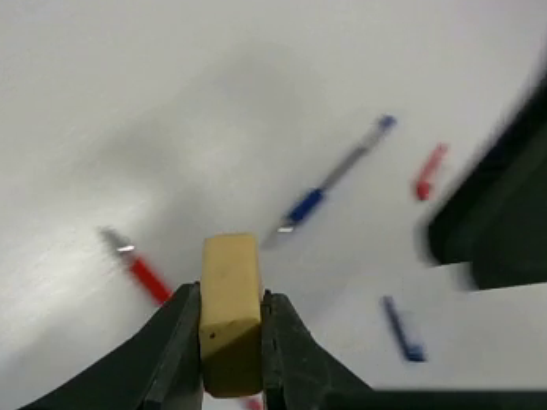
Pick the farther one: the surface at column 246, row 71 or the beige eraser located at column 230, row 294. The surface at column 246, row 71 is more distant.
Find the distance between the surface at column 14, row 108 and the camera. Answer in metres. About 0.334 m.
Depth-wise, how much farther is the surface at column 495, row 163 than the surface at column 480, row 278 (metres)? By about 0.057 m.
